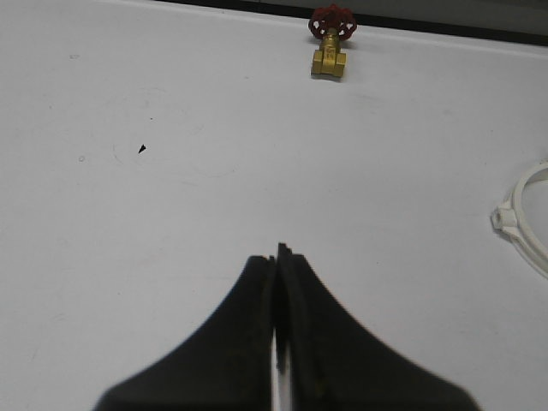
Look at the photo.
Judging by depth only, is the surface at (137, 120) nearer to the viewer than the surface at (253, 57)?

Yes

Next, the distance between the surface at (61, 146) and the surface at (138, 200). Tell me briefly.

The surface at (61, 146) and the surface at (138, 200) sit about 9.3 cm from each other.

What's the camera depth reading for the surface at (144, 93)? Tell me briefly.

The surface at (144, 93) has a depth from the camera of 41.6 cm.

what depth is the surface at (263, 300) at
Tell me briefly.

Measured from the camera, the surface at (263, 300) is 9.5 cm away.

Report the depth value at the surface at (86, 29). Tell me briefly.

The z-distance from the camera to the surface at (86, 29) is 46.5 cm.

The surface at (61, 146): less than 60 cm from camera?

Yes

